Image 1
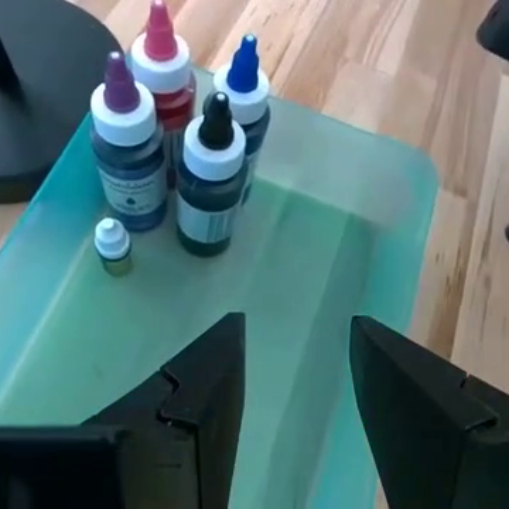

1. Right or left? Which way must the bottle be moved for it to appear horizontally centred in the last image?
Right.
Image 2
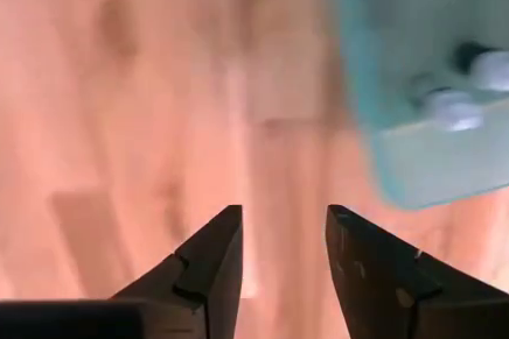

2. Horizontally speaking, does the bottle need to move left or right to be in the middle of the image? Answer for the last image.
Left.
